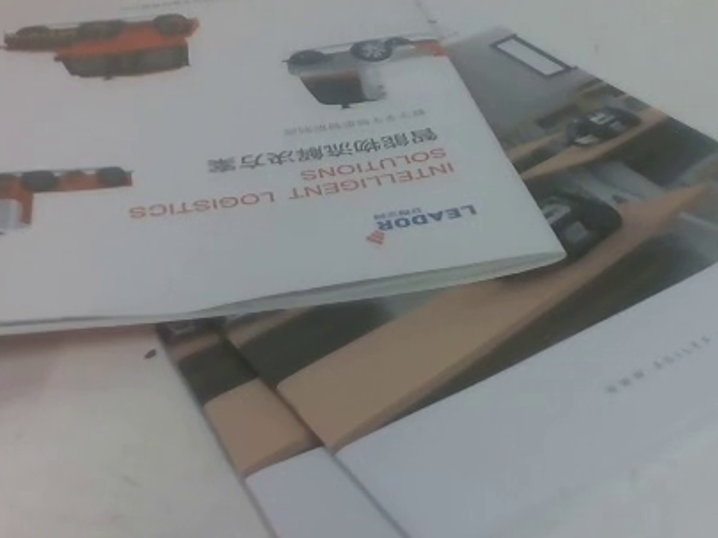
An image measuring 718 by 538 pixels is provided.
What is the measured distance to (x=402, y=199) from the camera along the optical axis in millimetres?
402

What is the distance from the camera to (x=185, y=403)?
32.4 centimetres

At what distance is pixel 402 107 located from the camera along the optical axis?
463 millimetres

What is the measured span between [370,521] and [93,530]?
0.241 ft

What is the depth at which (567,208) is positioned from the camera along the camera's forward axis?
39.3cm

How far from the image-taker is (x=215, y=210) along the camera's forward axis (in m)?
0.40

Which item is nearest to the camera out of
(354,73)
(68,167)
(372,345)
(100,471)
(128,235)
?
(100,471)

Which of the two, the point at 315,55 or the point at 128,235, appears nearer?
the point at 128,235

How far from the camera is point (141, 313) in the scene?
1.139 feet

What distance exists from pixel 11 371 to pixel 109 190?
0.319 feet

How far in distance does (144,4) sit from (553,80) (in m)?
0.22

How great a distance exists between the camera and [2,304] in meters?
0.35

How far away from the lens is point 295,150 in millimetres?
437

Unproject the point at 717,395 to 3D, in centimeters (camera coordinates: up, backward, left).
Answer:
(-3.7, -31.1, -10.6)

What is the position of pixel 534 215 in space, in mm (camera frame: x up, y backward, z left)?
(19, -388, -63)

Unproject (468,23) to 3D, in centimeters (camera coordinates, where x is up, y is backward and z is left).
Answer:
(11.9, -53.0, -5.3)

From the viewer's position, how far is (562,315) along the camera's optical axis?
345 millimetres

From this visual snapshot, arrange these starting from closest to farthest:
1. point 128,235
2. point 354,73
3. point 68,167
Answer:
point 128,235, point 68,167, point 354,73

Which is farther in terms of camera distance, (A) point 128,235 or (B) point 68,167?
(B) point 68,167

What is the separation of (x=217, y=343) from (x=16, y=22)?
285mm

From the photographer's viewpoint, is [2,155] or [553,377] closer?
[553,377]

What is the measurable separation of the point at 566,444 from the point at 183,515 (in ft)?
0.35

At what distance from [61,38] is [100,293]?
223 millimetres
